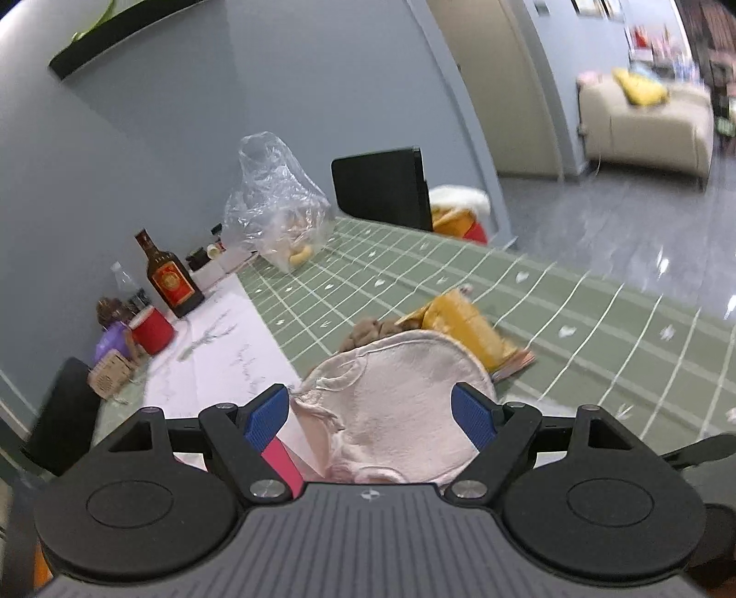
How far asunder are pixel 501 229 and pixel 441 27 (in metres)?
1.79

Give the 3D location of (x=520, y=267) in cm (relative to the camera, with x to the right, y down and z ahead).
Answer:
(18.3, -4.7, 38.6)

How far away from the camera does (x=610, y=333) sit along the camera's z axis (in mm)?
257

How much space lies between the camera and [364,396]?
0.26 m

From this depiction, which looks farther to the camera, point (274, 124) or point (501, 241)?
point (501, 241)

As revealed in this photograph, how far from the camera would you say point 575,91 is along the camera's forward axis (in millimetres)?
1705

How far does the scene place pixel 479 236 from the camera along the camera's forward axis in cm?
104.1

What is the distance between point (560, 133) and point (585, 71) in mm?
667

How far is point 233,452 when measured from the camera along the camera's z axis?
0.238ft

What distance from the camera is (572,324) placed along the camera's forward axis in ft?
0.95

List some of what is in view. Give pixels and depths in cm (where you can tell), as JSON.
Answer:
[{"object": "green checked tablecloth", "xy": [598, 331], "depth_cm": 26.5}, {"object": "crinkled clear plastic bag", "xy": [272, 207]}, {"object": "red cup", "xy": [152, 329], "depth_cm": 66.7}, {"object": "brown bottle", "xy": [168, 276], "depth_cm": 75.4}, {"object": "yellow snack bag", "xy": [465, 327], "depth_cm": 29.5}, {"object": "pale pink cloth", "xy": [405, 405], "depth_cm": 26.2}]

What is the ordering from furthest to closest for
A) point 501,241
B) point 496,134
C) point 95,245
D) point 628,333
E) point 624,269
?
point 496,134
point 501,241
point 624,269
point 95,245
point 628,333

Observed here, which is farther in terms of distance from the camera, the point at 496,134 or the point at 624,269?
the point at 496,134

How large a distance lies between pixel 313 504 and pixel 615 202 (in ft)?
7.44

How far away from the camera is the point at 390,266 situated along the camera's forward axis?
529 millimetres

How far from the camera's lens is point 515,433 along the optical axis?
81mm

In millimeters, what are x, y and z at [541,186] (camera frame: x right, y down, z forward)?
(1239, -866, 2149)

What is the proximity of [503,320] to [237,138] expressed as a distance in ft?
3.03
